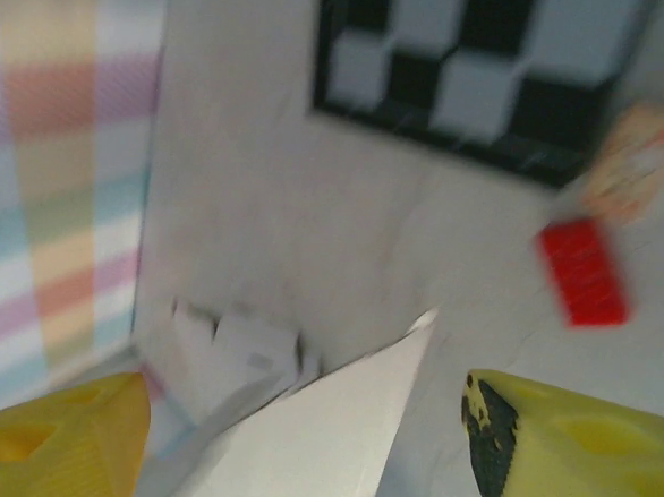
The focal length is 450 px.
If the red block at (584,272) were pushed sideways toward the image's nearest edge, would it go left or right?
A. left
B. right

B

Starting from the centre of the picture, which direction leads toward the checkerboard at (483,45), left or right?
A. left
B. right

B

